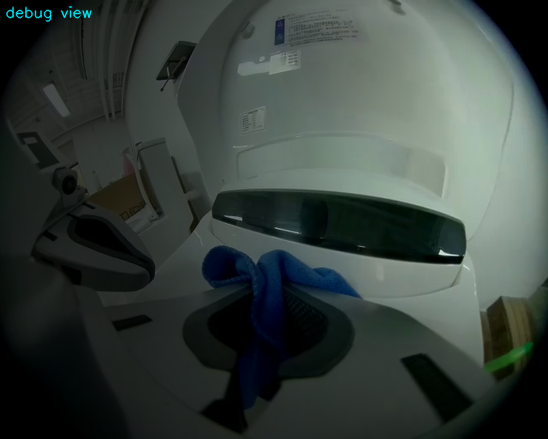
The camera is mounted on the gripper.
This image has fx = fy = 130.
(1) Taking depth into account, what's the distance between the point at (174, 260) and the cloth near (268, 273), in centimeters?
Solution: 15.3 cm
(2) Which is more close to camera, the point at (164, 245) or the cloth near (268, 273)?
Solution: The cloth near (268, 273)
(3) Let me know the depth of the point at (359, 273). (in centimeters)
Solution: 8.9 cm
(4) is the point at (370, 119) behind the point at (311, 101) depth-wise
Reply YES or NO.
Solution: NO
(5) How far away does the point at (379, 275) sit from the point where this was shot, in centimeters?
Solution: 8.2 cm
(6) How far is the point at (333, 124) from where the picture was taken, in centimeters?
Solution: 13.4 cm
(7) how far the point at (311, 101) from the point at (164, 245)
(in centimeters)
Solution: 75.3 cm
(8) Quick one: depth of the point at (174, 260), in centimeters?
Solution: 15.8 cm
